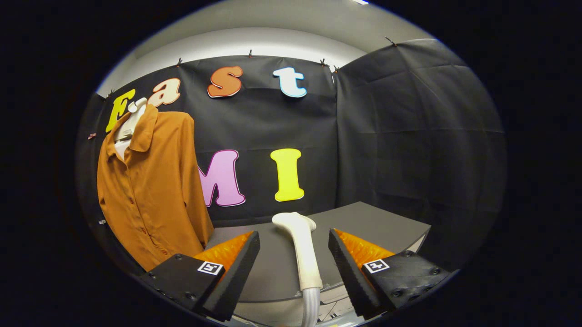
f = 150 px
[request] distance pixel (232, 242) and the grey table at (386, 227)
[reply] around 354 millimetres
[request] What distance separates the grey table at (386, 227) from the camera?
[reply] around 297 millimetres
[request] Check whether the distance from the camera to pixel (232, 242) is below 300 millimetres. True or false?
[reply] true
[request] depth from camera for pixel (253, 115)
[reply] around 704 millimetres
[request] how far apart pixel (376, 126) and pixel (232, 156)
[reply] around 771 millimetres
[request] please estimate depth for pixel (376, 126)
[reply] around 686 millimetres
[request] How far is pixel (376, 177) from where the picture was taken?
[reply] around 718 millimetres
